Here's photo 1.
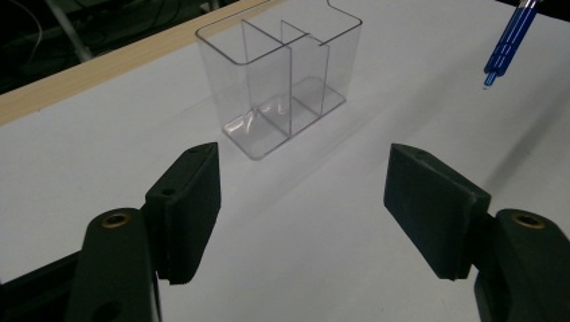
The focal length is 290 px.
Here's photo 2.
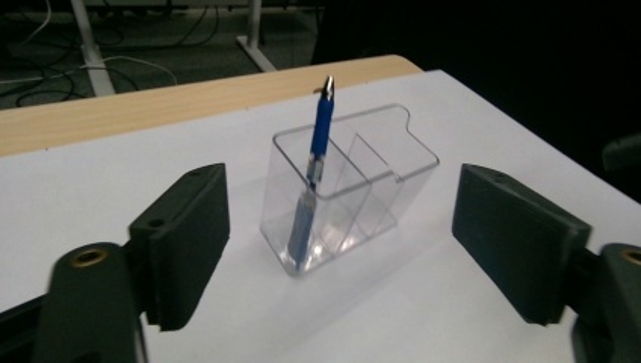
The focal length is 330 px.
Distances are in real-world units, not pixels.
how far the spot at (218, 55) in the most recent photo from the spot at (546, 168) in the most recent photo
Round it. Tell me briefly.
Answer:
Roughly 162 centimeters in a straight line.
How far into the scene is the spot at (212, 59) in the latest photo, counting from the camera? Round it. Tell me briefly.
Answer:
Close to 164 centimeters.
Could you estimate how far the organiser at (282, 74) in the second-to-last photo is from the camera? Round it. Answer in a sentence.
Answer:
I'd say 22 centimeters.
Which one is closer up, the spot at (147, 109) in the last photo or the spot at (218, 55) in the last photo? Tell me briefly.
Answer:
Going with the spot at (147, 109) in the last photo.
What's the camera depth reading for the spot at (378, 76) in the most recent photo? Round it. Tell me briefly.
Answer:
Approximately 58 centimeters.
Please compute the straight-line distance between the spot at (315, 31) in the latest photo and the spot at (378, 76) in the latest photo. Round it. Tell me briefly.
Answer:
About 180 centimeters.
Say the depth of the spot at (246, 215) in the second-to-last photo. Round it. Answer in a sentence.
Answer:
It's about 24 centimeters away.
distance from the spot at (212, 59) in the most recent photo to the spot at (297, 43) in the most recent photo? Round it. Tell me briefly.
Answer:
~58 centimeters
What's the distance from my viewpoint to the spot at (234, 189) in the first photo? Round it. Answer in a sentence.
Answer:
That's 25 centimeters.
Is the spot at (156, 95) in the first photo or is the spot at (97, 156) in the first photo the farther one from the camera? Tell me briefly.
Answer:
The spot at (156, 95) in the first photo.
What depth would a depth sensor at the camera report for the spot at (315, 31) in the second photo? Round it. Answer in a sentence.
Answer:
The spot at (315, 31) in the second photo sits about 217 centimeters away.
